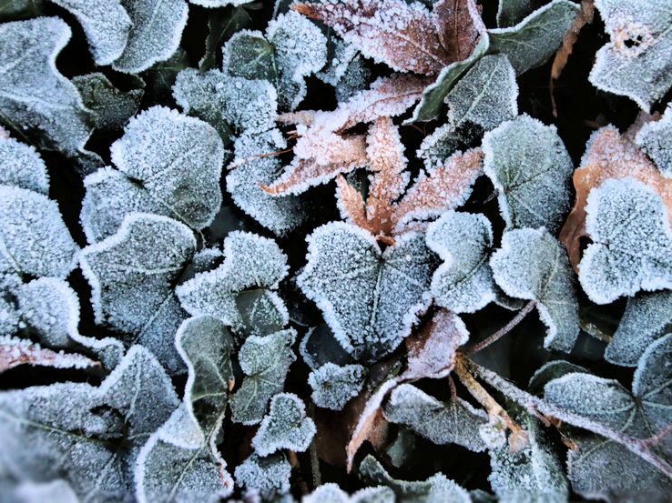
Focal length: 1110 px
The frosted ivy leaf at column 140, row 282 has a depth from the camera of 0.328m.
